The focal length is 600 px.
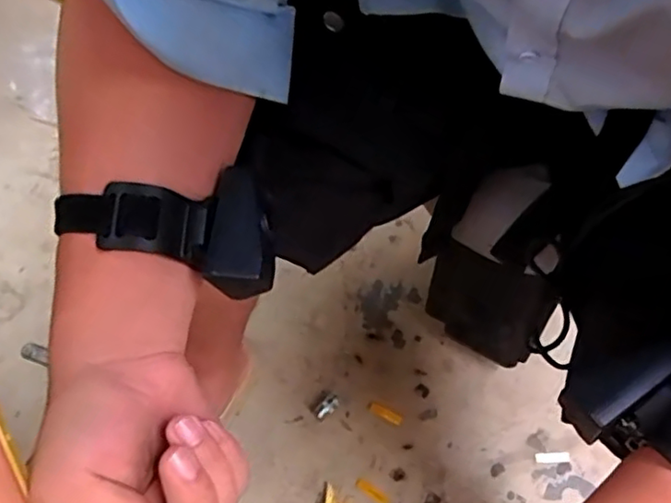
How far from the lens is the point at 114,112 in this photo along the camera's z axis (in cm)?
33.7

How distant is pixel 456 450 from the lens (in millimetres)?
831

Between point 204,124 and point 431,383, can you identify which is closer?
point 204,124

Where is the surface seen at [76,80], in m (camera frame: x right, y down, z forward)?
(-0.135, -0.090, 0.343)

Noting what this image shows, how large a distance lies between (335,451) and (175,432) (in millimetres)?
599

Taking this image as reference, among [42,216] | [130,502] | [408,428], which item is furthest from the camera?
[42,216]

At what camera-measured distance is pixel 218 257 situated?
12.72 inches

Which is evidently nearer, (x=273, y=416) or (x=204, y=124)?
(x=204, y=124)

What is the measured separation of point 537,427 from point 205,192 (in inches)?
26.32

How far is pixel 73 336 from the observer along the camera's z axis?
30.9cm

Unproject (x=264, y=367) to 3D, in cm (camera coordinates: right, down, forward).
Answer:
(-10.3, 17.5, 91.7)

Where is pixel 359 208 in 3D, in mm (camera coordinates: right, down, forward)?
(20, -33, 477)

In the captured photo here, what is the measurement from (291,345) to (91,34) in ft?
2.165

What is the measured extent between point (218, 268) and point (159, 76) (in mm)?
112

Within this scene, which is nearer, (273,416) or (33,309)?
(273,416)

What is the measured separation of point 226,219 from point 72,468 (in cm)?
13.9

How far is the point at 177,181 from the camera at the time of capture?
0.359 meters

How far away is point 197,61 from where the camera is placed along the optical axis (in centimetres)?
35.8

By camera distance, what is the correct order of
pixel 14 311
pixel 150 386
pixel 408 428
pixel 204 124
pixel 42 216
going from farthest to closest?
pixel 42 216 > pixel 14 311 > pixel 408 428 > pixel 204 124 > pixel 150 386

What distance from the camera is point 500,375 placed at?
0.885 meters

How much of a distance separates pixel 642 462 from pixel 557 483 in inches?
24.09

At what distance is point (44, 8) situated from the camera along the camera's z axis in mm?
1552

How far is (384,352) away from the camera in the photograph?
36.37 inches
